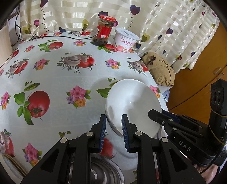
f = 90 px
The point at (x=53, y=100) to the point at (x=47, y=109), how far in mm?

Roughly 24 mm

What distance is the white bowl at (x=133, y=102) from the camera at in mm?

Roughly 179 mm

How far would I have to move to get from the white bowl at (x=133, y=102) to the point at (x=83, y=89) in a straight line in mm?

Roughly 118 mm

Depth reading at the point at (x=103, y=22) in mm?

Roughly 228 mm

